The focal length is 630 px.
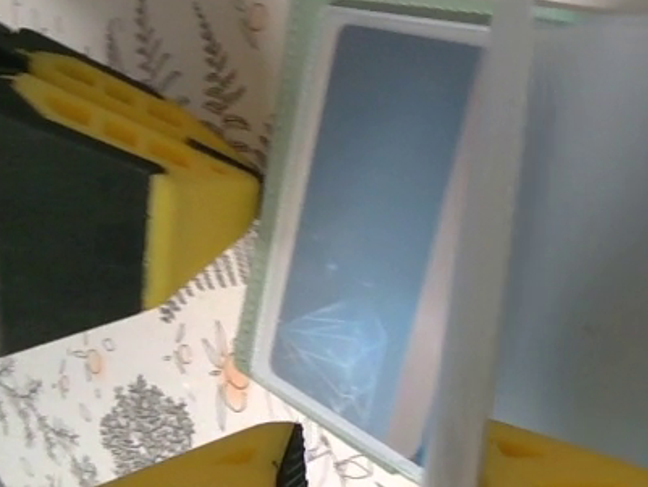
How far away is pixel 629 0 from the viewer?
0.107 meters

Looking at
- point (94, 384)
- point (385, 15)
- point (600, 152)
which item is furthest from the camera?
point (94, 384)

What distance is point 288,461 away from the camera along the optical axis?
0.080 meters

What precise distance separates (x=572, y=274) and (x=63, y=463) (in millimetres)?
232

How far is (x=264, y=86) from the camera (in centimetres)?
17.1

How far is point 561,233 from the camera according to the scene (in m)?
0.111

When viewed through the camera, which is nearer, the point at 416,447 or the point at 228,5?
the point at 416,447

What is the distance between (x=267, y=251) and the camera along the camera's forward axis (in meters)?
0.162

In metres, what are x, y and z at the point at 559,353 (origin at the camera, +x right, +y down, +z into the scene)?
(0.043, 0.020, 0.113)

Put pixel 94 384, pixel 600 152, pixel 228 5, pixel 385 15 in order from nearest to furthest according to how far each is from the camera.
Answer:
1. pixel 600 152
2. pixel 385 15
3. pixel 228 5
4. pixel 94 384

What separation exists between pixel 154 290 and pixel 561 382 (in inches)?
3.59

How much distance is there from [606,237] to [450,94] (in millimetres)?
40

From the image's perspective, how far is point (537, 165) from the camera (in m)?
0.114

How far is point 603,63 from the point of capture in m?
0.105

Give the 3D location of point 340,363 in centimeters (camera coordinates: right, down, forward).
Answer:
(0.4, 2.7, 14.5)

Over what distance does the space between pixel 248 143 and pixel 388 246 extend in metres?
0.062

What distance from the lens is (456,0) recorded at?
0.425 feet

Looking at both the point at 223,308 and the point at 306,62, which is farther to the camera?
the point at 223,308

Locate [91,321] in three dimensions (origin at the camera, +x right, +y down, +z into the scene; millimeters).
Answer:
(-53, 18, 149)

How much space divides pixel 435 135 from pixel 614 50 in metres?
0.036

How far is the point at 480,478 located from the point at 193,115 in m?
0.147

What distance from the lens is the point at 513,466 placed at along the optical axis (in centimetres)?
7.3

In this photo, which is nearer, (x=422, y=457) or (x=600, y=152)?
(x=600, y=152)
